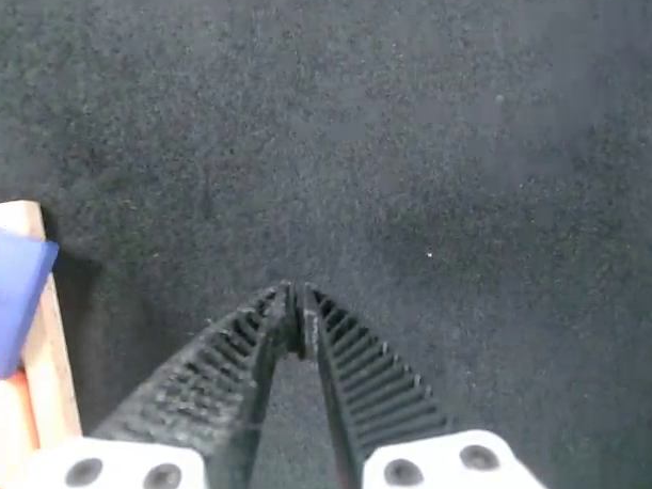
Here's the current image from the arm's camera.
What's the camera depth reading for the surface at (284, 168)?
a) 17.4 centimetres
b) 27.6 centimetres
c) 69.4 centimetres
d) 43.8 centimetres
a
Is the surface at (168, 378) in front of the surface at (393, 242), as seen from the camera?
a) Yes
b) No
a
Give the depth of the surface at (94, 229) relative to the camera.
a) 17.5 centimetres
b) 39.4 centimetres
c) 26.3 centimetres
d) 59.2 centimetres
a
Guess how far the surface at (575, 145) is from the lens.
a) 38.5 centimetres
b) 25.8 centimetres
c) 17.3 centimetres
c
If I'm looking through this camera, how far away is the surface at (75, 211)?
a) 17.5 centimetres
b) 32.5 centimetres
a
